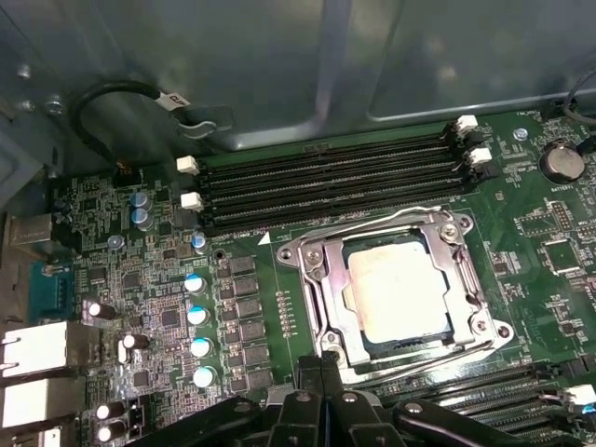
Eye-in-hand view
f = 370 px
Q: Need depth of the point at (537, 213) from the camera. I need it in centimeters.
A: Depth: 19.5 centimetres.
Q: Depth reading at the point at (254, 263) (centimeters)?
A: Its depth is about 18.0 centimetres.
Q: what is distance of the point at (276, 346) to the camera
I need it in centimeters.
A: Estimated at 16.8 centimetres.
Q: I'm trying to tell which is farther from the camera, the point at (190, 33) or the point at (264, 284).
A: The point at (264, 284), by depth.
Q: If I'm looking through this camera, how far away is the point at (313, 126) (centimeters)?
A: Roughly 20.0 centimetres.
